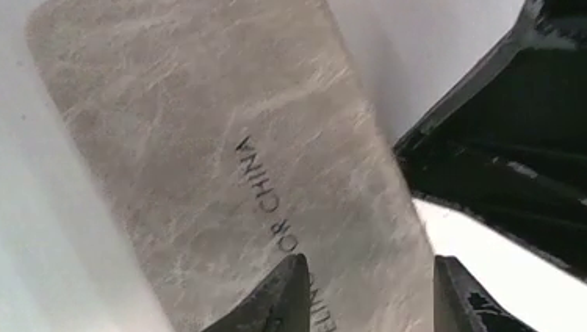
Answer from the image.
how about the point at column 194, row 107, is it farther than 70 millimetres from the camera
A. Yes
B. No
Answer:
A.
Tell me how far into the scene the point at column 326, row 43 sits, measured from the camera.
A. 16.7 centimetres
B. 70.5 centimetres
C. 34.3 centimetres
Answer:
A.
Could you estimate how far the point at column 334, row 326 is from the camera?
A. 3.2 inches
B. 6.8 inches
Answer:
B.
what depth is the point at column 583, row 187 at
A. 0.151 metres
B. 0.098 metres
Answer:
A.
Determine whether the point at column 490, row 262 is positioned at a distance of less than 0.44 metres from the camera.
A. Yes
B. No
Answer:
A.
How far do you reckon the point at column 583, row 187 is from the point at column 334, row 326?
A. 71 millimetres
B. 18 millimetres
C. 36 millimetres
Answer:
A.
